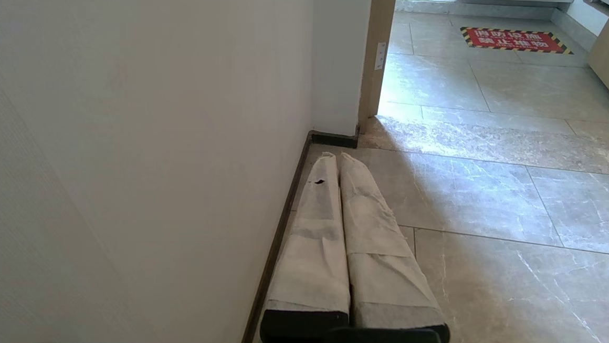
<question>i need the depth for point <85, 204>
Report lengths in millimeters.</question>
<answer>Roughly 233 millimeters.</answer>
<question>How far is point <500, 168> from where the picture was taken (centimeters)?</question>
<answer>Roughly 119 centimeters.</answer>
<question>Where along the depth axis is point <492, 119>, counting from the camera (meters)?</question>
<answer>Roughly 1.45 meters.</answer>
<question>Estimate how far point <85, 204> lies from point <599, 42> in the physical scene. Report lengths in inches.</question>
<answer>Roughly 95 inches.</answer>
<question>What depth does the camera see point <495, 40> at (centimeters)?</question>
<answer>Roughly 223 centimeters.</answer>
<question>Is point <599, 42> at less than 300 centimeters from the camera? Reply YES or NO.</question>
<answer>YES.</answer>
